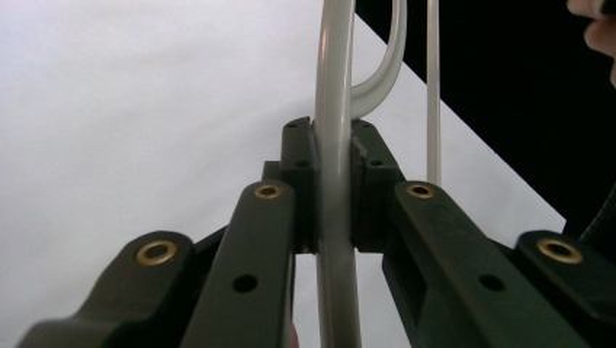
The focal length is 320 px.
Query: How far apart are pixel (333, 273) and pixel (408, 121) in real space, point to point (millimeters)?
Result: around 350 mm
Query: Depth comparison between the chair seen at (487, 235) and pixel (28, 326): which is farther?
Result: chair not found
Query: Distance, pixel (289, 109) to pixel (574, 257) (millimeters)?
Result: around 287 mm
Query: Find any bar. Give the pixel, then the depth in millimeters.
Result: (334, 180), 96 mm
